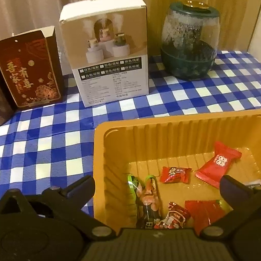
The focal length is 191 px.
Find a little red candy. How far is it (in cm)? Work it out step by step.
Position in the image: (175, 174)
Edges: (159, 175), (190, 175)
Size in pixels = 190 - 159 = 31 px
Real size ~ 4.4 cm
Distance from the camera = focal length * real size / size in pixels = 191 * 4.4 / 31 = 27.1 cm
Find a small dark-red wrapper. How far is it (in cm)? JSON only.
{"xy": [175, 218], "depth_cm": 21.4}
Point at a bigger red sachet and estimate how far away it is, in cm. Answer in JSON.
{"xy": [219, 164], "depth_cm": 26.2}
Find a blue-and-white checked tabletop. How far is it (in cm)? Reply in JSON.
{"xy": [239, 91], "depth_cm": 41.5}
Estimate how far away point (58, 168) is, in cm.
27.1
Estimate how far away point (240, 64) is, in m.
0.498
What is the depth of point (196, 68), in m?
0.388
